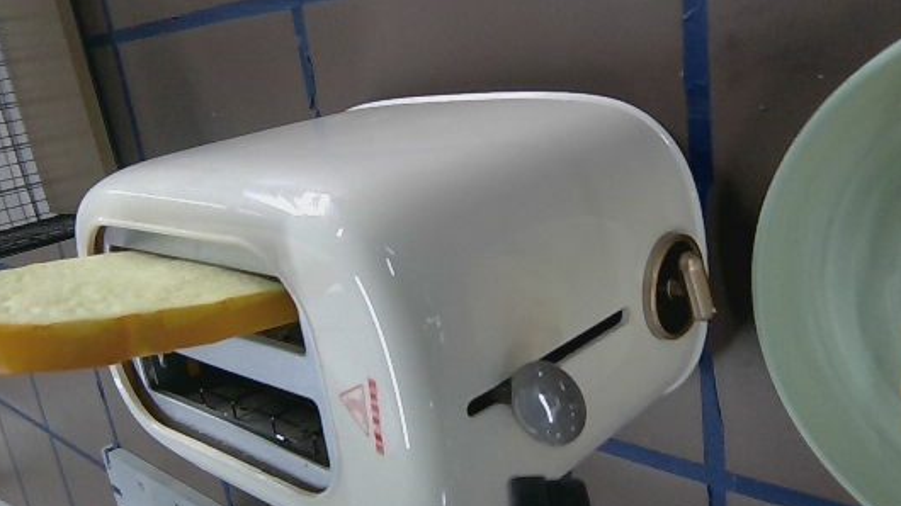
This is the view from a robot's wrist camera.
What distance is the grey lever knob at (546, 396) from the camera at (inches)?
9.7 inches

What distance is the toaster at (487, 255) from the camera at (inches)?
10.1 inches

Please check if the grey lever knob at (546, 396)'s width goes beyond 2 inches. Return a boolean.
false

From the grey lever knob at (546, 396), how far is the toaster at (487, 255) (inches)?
1.9 inches

